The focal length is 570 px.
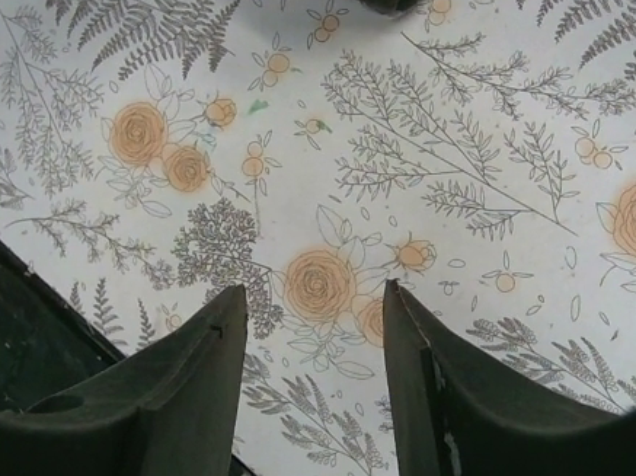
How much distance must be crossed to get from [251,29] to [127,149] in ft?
0.345

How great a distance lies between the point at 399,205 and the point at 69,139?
217 mm

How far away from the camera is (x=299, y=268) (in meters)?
0.318

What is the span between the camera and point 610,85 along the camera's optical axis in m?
0.276

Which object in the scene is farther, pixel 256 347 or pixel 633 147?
pixel 256 347

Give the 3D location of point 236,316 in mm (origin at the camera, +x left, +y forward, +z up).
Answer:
(19, 131, -18)

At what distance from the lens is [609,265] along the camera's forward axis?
0.900ft

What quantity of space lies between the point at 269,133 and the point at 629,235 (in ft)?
0.635

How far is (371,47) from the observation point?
1.016ft

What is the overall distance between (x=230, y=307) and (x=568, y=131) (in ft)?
0.723

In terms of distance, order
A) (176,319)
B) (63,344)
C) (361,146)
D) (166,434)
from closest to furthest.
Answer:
1. (166,434)
2. (361,146)
3. (176,319)
4. (63,344)

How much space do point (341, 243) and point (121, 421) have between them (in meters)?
0.252

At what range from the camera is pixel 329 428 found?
12.26 inches

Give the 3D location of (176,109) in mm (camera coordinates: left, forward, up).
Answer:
(85, 343, 77)

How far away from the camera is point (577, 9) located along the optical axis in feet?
0.921

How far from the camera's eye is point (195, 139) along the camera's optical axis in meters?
0.339

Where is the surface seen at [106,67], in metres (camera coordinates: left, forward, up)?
(0.133, 0.357, 0.107)

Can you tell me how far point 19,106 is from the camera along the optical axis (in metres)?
0.376

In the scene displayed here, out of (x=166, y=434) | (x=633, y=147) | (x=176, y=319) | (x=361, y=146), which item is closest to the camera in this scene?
(x=166, y=434)

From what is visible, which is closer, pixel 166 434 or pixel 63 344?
pixel 166 434

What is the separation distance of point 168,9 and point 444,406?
13.02 inches

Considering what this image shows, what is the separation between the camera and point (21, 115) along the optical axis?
1.232 ft

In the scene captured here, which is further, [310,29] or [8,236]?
[8,236]
